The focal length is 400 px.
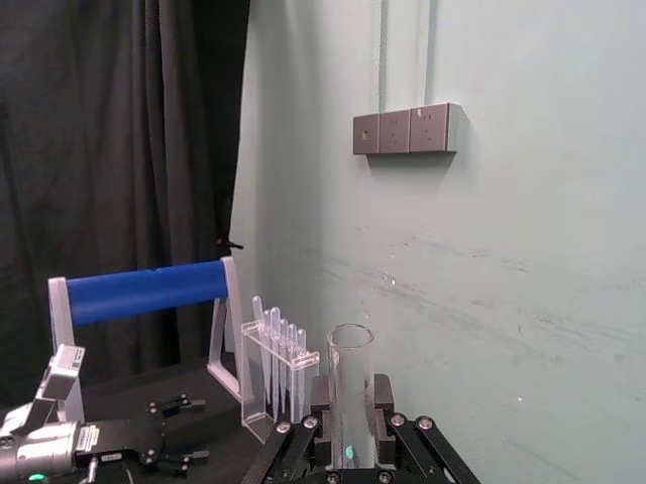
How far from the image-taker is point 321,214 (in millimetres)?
1132

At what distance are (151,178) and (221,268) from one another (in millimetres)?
503

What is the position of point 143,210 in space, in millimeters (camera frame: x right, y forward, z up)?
(-511, 1106, 107)

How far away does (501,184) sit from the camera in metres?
0.692

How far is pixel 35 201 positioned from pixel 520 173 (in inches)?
48.37

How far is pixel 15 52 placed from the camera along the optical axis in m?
1.025

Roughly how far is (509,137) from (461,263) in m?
0.245

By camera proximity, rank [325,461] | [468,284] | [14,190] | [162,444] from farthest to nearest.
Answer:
[14,190] → [468,284] → [162,444] → [325,461]

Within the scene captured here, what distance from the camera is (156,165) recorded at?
1062 mm

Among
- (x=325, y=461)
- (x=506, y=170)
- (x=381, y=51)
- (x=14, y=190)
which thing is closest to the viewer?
(x=325, y=461)

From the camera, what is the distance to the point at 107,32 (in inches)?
43.51

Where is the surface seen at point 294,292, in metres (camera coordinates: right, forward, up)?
(-0.106, 1.294, -0.145)

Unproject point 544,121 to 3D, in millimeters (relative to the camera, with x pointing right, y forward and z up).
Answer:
(344, 623, 201)

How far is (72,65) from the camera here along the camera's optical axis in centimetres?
108.2

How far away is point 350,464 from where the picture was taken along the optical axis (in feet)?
0.486

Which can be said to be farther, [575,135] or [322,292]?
[322,292]

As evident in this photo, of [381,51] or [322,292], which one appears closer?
[381,51]

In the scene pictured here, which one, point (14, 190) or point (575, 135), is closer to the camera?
point (575, 135)

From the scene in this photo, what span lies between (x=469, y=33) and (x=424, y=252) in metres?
0.421

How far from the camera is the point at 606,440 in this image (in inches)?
23.44

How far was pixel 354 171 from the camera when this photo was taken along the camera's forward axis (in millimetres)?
1000

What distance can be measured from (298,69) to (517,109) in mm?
703

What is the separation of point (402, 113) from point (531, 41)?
254 mm
